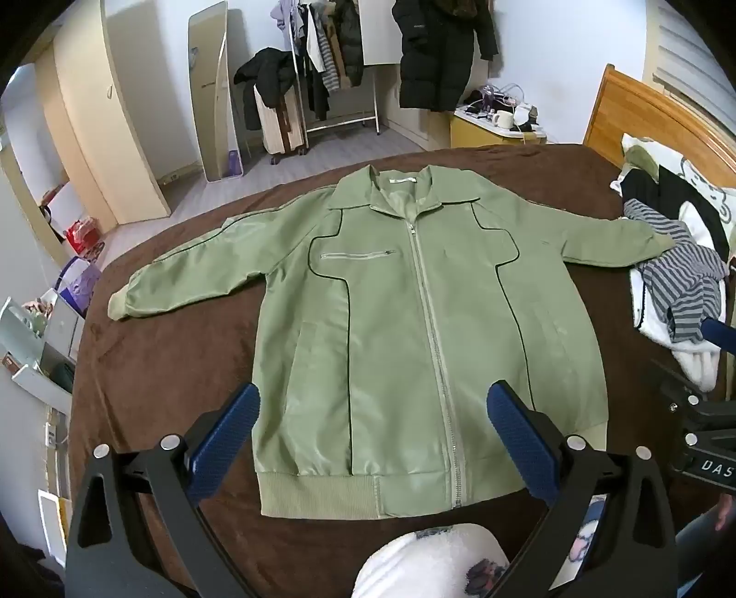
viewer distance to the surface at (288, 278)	41.3 cm
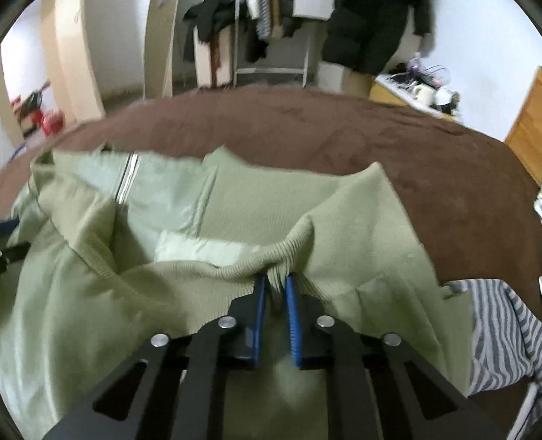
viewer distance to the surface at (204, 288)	12.0 cm
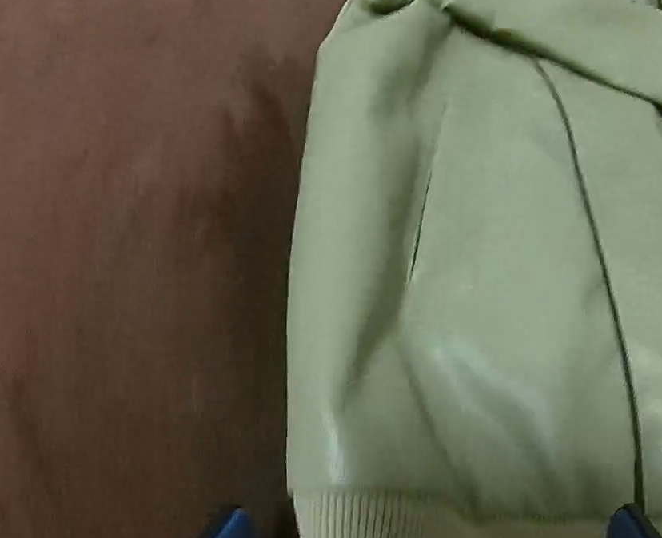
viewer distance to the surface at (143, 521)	12.1 cm
